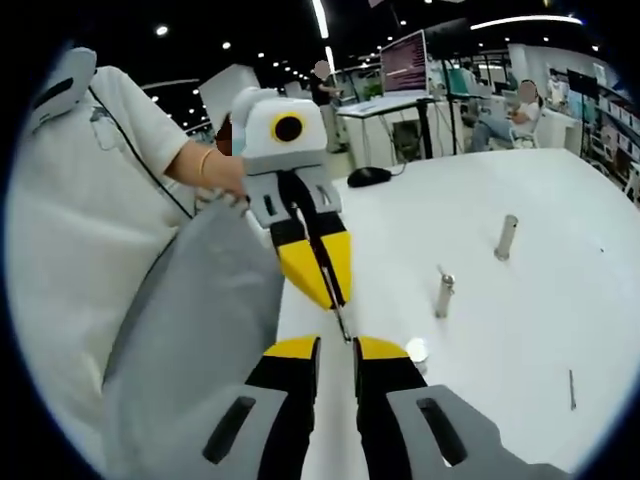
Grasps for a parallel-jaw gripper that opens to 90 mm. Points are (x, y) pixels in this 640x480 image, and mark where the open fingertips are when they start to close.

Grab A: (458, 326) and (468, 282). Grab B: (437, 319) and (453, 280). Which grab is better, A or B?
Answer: B

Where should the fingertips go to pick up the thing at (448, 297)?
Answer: [[424, 285], [466, 312]]

